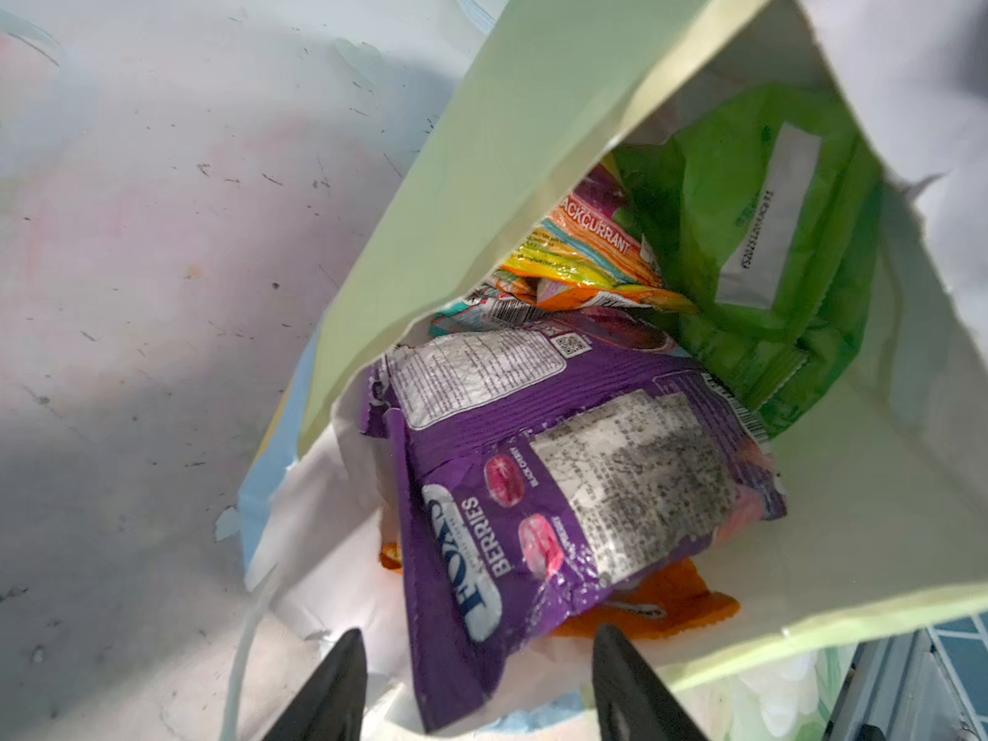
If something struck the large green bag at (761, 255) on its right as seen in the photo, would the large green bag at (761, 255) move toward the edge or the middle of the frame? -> The middle
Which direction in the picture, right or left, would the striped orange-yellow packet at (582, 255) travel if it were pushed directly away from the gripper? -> Right
